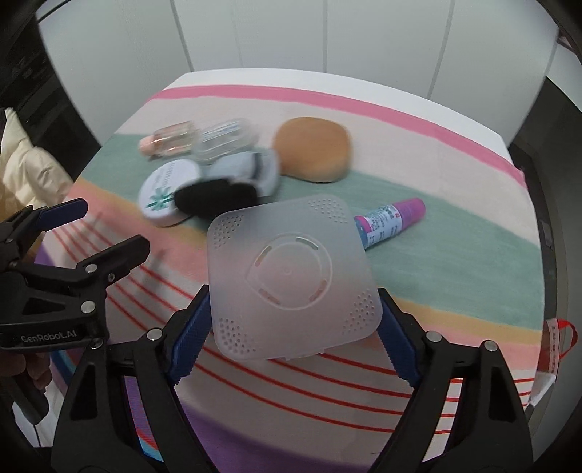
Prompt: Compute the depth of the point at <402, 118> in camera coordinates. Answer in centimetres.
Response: 19.8 cm, roughly.

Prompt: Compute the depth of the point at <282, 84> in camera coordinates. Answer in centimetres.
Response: 23.9 cm, roughly.

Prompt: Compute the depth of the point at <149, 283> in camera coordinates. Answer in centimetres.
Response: 13.0 cm, roughly.

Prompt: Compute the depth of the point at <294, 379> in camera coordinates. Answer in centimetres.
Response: 10.1 cm, roughly.

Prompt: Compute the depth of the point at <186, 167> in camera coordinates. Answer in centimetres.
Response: 15.5 cm, roughly.

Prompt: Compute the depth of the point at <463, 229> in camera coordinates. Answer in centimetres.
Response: 13.5 cm, roughly.

